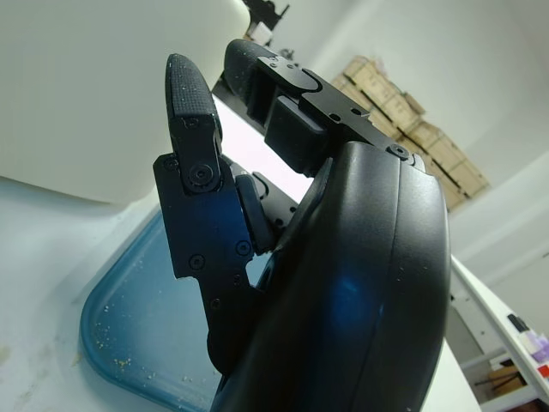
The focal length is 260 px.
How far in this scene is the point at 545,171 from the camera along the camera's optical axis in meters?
2.657

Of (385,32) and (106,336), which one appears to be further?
(385,32)

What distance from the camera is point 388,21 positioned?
102.96 inches

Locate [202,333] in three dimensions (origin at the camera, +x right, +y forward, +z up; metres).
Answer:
(-0.039, 0.161, -0.083)

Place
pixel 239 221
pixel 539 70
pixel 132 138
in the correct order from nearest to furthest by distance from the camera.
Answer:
pixel 239 221 → pixel 132 138 → pixel 539 70

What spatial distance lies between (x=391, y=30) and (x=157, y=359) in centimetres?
340.0

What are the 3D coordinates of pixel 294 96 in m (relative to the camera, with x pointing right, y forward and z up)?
(0.011, 0.099, 0.040)

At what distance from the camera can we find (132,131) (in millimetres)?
161

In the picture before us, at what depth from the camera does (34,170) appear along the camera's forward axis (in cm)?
14.9

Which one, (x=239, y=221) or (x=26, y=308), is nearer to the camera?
(x=239, y=221)

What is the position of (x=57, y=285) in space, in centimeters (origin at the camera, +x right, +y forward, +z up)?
(-10.7, 13.1, -4.3)

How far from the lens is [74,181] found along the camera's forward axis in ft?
0.535

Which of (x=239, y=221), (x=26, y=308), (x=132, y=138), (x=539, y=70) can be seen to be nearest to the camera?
(x=239, y=221)

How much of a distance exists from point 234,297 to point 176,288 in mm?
114

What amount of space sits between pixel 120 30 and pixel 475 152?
393.6 cm

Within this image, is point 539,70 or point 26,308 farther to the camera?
point 539,70

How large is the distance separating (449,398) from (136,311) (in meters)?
0.395

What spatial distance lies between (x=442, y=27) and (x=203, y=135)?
349.5 cm

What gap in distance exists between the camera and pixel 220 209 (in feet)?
0.250

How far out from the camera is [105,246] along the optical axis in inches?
6.29

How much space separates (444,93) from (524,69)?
31.51 inches

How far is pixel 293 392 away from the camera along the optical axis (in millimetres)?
51

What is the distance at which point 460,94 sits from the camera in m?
2.785
